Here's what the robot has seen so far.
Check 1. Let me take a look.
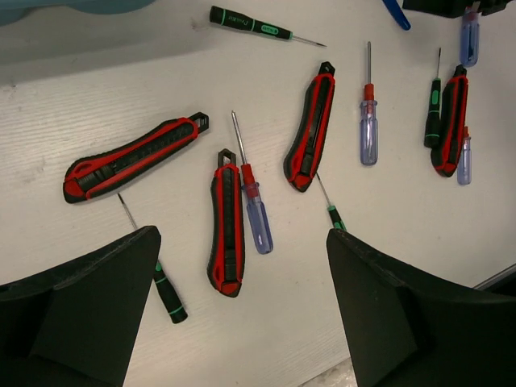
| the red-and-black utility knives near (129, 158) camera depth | 30.8 cm |
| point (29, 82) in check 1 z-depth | 29.7 cm |
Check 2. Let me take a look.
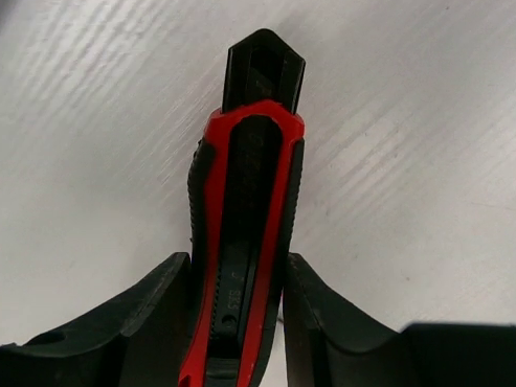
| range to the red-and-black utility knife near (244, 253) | 12.4 cm |
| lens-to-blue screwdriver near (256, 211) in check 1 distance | 35.2 cm |
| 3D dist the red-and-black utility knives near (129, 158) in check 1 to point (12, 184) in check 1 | 10.9 cm |
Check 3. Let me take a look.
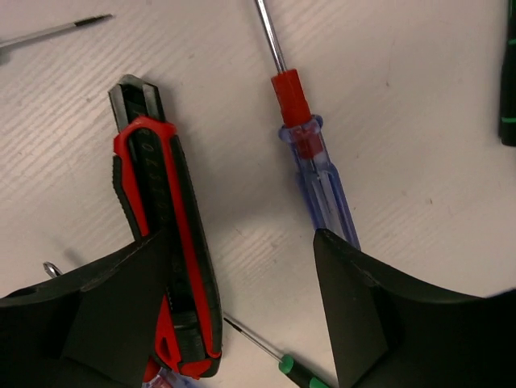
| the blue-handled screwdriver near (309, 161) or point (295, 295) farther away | point (295, 295) |
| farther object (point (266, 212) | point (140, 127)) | point (266, 212) |
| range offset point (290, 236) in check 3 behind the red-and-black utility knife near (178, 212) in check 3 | 2.9 cm |
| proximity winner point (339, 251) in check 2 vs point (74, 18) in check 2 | point (74, 18) in check 2 |
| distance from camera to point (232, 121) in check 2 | 11.0 cm |
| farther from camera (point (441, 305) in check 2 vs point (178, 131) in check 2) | point (441, 305) in check 2 |
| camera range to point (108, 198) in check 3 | 14.9 cm |
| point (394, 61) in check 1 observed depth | 42.2 cm |
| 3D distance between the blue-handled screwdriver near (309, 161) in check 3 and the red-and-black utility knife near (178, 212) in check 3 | 6.2 cm |
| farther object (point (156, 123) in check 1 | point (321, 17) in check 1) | point (321, 17) in check 1 |
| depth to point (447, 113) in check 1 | 43.5 cm |
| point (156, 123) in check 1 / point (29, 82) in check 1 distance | 12.1 cm |
